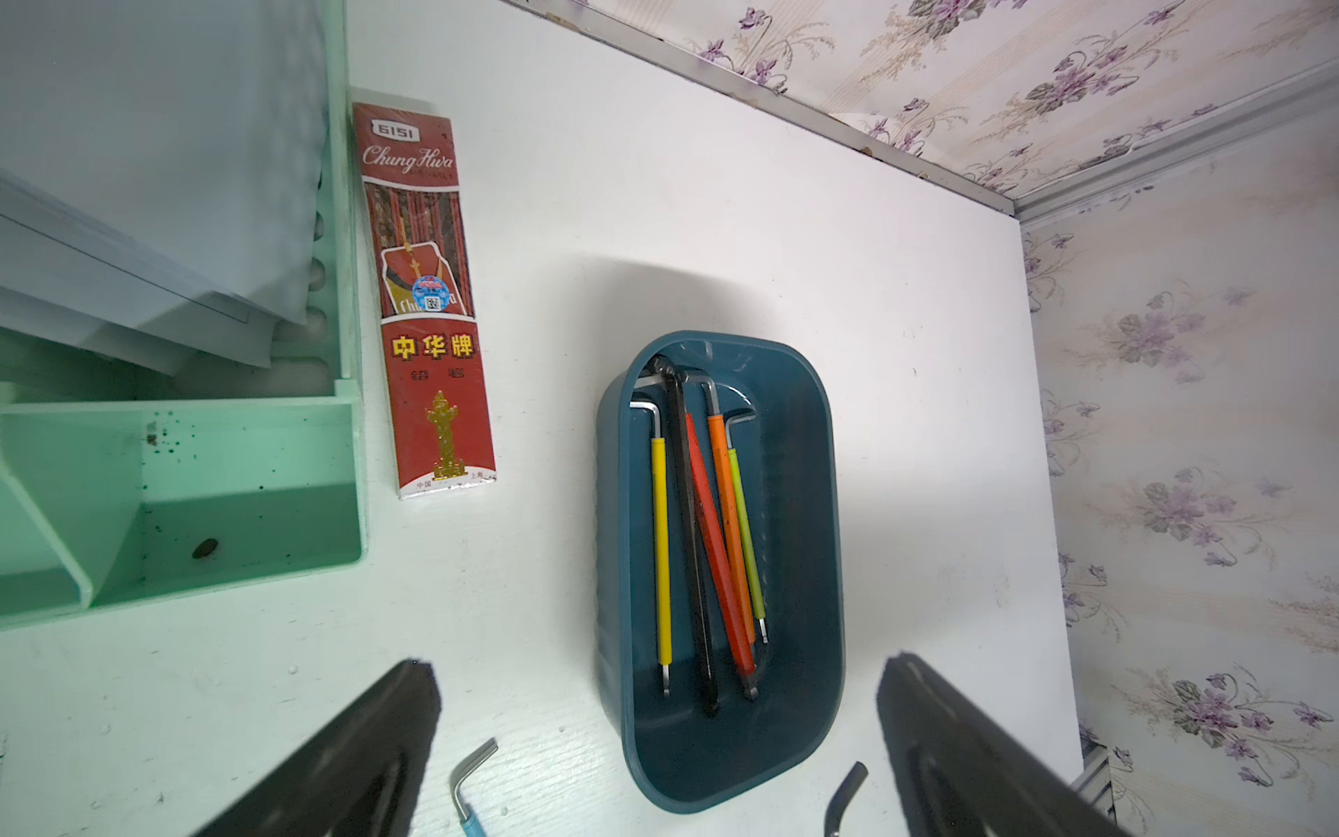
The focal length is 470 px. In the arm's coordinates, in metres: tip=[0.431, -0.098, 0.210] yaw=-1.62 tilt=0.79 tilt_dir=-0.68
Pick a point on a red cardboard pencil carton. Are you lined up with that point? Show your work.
Red cardboard pencil carton: pixel (406, 149)
Spot straight below the gripper: (479, 553)
Gap right in the image ≈ -0.050 m
Gap up in the image ≈ 0.205 m
Image right, in the arm's axes = (cos(yaw), sin(yaw)) = (cos(-1.62), sin(-1.62)) = (-0.049, -0.999)
Image up, in the arm's axes = (-sin(yaw), cos(yaw)) = (0.999, -0.049)
Move = gap right · image right + gap up · image up = -0.050 · (-0.049, -0.999) + 0.205 · (0.999, -0.049) = (0.207, 0.040) m
Goal = tip + move = (0.431, -0.098) + (0.207, 0.040) = (0.638, -0.058) m
Distance to move = √(0.207² + 0.040²) = 0.211 m
Lined up (within 0.02 m)? 0.211 ≥ 0.02, so no
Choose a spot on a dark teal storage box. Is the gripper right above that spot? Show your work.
Dark teal storage box: pixel (699, 759)
Spot straight below the gripper: (479, 553)
Gap right in the image ≈ 0.122 m
Gap up in the image ≈ -0.115 m
Image right, in the arm's axes = (cos(yaw), sin(yaw)) = (cos(-1.62), sin(-1.62)) = (-0.049, -0.999)
Image up, in the arm's axes = (-sin(yaw), cos(yaw)) = (0.999, -0.049)
Move = gap right · image right + gap up · image up = 0.122 · (-0.049, -0.999) + (-0.115) · (0.999, -0.049) = (-0.121, -0.116) m
Goal = tip + move = (0.431, -0.098) + (-0.121, -0.116) = (0.310, -0.214) m
Distance to move = √((-0.121)² + (-0.116)²) = 0.168 m
Lined up (within 0.02 m)? 0.168 ≥ 0.02, so no
